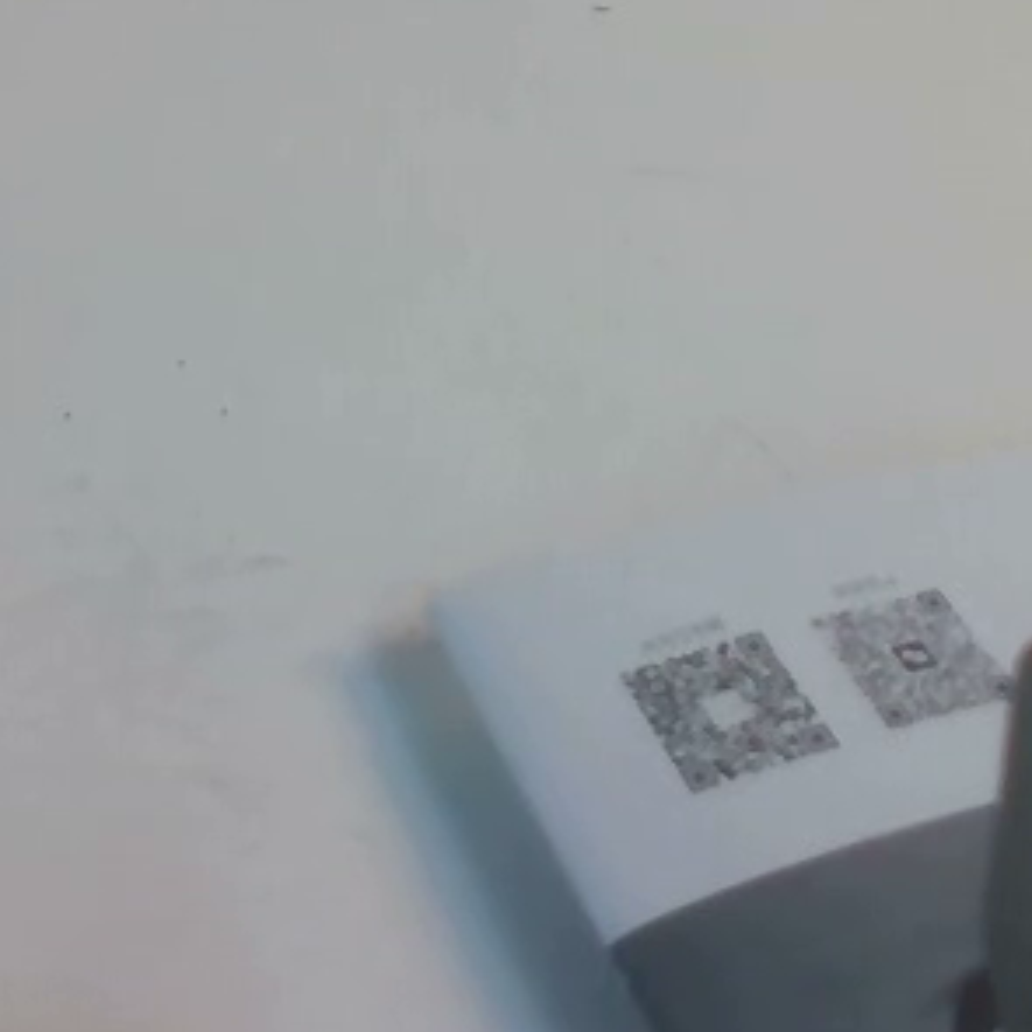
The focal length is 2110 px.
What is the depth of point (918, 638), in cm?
27.1
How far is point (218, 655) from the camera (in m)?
0.278
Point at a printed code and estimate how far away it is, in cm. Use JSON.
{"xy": [722, 708], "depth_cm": 26.1}
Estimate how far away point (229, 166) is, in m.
0.362
